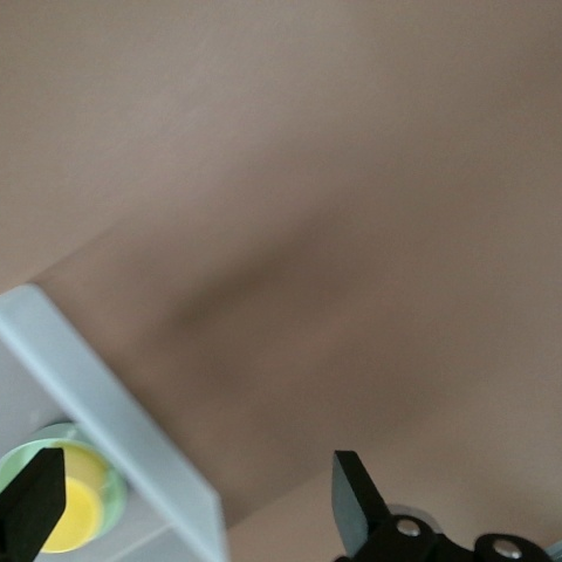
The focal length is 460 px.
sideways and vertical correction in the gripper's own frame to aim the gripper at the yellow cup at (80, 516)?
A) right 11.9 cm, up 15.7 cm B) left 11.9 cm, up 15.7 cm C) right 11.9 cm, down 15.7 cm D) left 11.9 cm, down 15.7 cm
D) left 11.9 cm, down 15.7 cm

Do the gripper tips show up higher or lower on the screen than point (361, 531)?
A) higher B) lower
A) higher

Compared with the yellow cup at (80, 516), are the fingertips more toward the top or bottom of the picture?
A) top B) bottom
A) top

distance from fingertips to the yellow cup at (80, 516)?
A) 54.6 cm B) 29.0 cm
B) 29.0 cm

